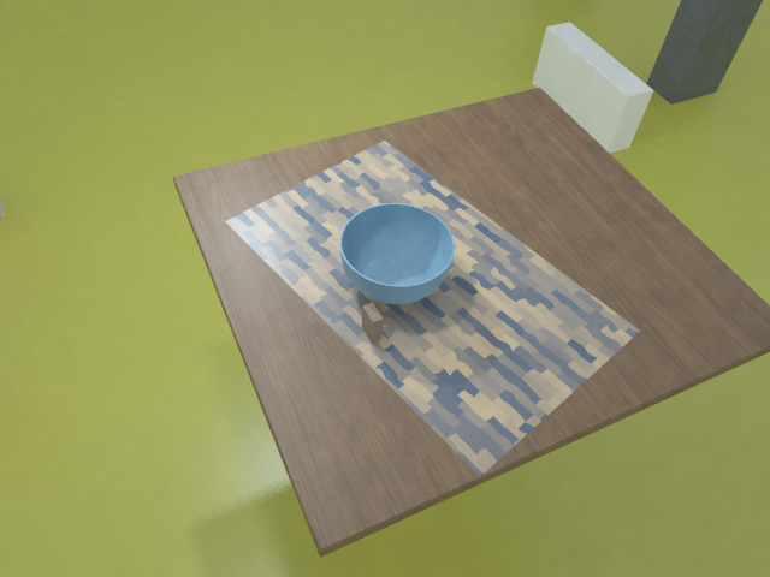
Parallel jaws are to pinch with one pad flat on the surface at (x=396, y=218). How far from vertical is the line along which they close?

approx. 80 degrees

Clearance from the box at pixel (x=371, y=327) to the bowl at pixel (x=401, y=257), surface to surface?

approx. 15 mm

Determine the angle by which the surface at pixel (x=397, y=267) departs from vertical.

approx. 90 degrees

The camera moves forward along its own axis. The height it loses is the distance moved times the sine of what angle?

approx. 50 degrees

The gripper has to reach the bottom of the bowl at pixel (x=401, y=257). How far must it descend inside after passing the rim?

approx. 93 mm

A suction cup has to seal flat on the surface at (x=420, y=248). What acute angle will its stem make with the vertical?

approx. 52 degrees

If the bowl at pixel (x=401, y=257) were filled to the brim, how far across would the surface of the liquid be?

approx. 193 mm

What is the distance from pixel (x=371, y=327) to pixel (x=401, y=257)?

approx. 203 mm

